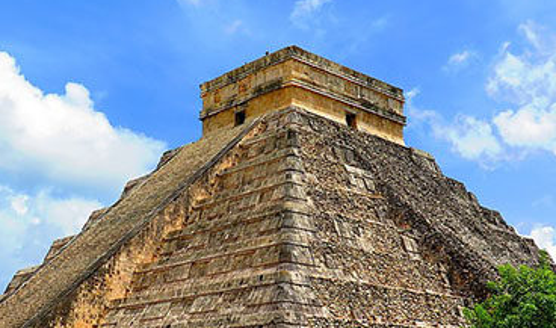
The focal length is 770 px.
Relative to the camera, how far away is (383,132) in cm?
3141

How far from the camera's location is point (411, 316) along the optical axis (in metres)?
19.7

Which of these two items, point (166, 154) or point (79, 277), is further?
point (166, 154)

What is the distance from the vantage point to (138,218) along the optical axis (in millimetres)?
25202

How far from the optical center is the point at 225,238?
2132 cm

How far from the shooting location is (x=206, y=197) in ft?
82.7

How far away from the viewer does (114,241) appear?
24378mm

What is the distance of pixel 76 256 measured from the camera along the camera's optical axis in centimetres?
2584

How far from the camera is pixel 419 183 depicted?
2818cm

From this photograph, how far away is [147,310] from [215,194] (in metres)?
5.52

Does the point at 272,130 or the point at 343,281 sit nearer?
the point at 343,281

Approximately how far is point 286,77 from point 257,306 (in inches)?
504

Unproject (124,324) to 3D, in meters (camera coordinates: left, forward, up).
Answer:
(4.12, 20.86, -4.30)

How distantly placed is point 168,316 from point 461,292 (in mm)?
8288

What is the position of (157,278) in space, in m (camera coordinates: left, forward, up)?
(3.41, 22.06, -3.27)

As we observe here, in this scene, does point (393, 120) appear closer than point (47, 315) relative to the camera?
No

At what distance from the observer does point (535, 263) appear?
2833 centimetres

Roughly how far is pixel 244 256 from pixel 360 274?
3044 mm

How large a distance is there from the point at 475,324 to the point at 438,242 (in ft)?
28.5

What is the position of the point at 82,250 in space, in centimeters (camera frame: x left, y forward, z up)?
(654, 2612, -289)

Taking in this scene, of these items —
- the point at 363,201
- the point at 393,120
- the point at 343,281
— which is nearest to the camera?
the point at 343,281

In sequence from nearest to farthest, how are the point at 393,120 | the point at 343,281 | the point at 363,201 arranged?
the point at 343,281 < the point at 363,201 < the point at 393,120

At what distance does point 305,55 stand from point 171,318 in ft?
42.9
